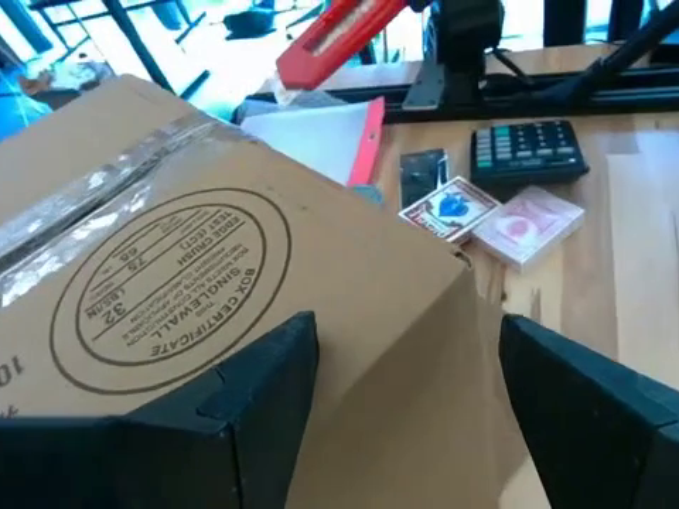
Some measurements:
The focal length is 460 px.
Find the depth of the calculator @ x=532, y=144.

51.6 centimeters

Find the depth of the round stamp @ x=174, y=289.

13.3 centimeters

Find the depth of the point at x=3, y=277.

15.6 centimeters

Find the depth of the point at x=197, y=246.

14.2 centimeters

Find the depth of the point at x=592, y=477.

6.8 centimeters

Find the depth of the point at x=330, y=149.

63.6 centimeters

